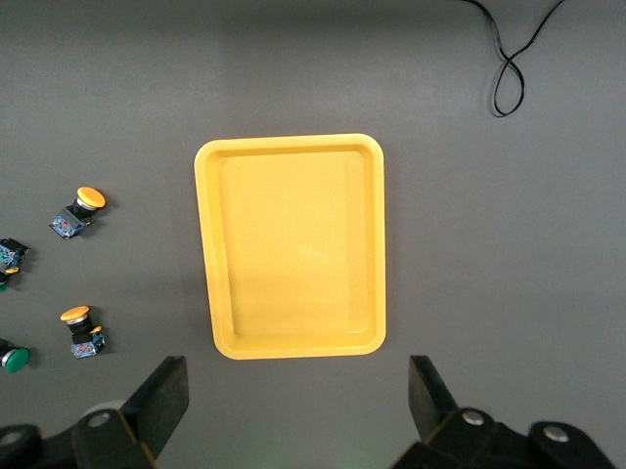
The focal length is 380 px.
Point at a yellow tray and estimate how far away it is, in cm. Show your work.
Location: (290, 245)
Edges: (288, 137), (297, 357)
Apparent size = √((297 − 288)² + (357 − 137)²) = 220 px
Physical size ≈ 33.4 cm
Depth = focal length × physical size ÷ apparent size = 380 × 33.4 ÷ 220 = 57.7 cm
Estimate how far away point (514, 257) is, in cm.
58.3
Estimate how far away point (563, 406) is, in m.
0.635
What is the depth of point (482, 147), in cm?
55.1
